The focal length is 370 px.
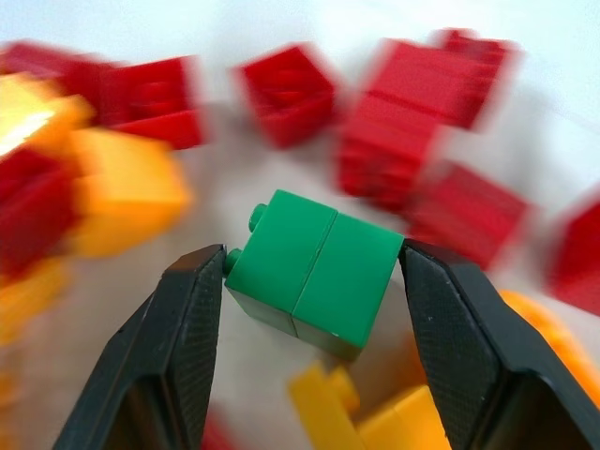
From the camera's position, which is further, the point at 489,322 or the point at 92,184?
the point at 92,184

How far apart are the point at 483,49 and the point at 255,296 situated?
0.431ft

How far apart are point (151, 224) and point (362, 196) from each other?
7.5cm

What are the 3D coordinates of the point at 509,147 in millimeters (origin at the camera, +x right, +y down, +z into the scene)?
(87, -31, 148)

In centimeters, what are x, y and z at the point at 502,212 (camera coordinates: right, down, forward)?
(6.6, -0.4, 11.7)

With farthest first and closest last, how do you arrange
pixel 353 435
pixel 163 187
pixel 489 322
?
pixel 163 187 → pixel 353 435 → pixel 489 322

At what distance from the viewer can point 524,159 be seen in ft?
0.48

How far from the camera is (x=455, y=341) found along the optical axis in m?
0.07

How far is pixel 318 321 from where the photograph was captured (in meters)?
0.09

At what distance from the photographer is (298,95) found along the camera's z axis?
14.6cm

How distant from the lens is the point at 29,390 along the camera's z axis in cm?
11.0

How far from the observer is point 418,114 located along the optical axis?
119 mm

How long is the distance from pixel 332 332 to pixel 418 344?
0.02 meters

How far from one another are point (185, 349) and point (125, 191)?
0.204 ft

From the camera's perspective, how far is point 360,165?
0.12 meters

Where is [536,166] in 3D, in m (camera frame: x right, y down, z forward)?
(0.095, -0.023, 0.144)

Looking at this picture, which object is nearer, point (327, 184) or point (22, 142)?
point (22, 142)

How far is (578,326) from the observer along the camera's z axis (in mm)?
114

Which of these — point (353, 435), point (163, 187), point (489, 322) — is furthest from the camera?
point (163, 187)

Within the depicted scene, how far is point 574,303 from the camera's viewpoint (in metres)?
0.12

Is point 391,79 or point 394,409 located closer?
point 394,409

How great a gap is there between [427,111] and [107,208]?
103mm

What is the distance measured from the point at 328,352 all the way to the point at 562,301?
78 millimetres
